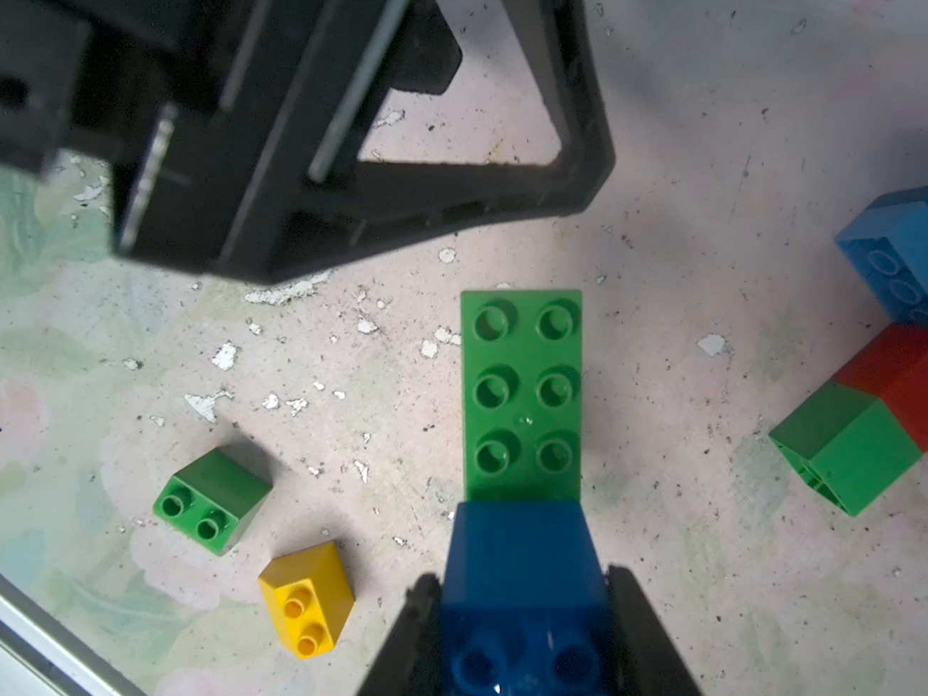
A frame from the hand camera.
Compared with the dark blue lego brick located at <910, 262>, does the small green brick located at <522, 328> need the focus ring turned more toward infinity? Answer: No
A laser rangefinder at the camera fires one pulse that strikes both the small green brick located at <522, 328> and the yellow brick located at <309, 599>. Does the reflection off the small green brick located at <522, 328> come back later? Answer: No
In a left-right flipped copy of this picture, which side would the dark blue lego brick located at <910, 262> be on relative to the yellow brick located at <309, 599>, left or right? Answer: Left
If you removed whichever of the small green brick located at <522, 328> or the dark blue lego brick located at <910, 262> is further left in the image, which would remain? Answer: The dark blue lego brick
If the gripper were lined up over the yellow brick located at <309, 599> but meant to reach the small green brick located at <522, 328>, which way should it shift in the image, right or left? Answer: Right
